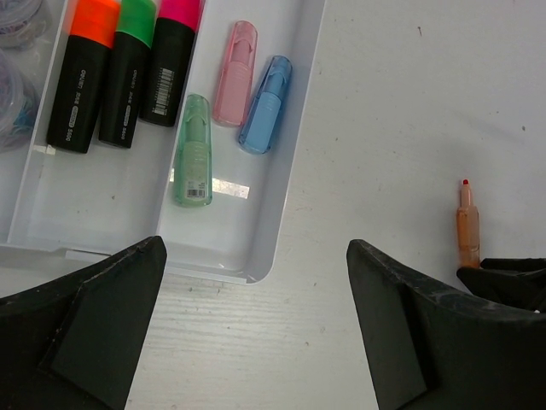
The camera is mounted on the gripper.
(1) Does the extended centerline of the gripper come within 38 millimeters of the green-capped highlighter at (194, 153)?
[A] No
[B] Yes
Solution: [A]
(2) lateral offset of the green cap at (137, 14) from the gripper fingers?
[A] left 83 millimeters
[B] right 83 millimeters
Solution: [A]
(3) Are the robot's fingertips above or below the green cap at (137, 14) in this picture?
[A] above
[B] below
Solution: [B]
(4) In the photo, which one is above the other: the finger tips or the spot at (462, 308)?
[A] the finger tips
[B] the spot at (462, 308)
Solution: [A]
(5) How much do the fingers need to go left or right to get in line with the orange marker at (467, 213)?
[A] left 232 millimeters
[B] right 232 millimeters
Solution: [B]
